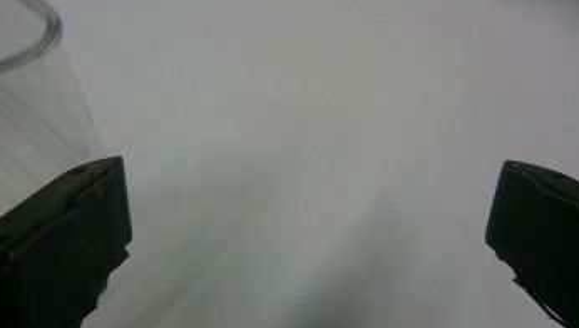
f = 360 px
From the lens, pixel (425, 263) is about 14.6 cm away.
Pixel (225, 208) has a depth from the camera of 14.3 cm.
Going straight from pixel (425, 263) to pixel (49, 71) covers 18.7 cm.
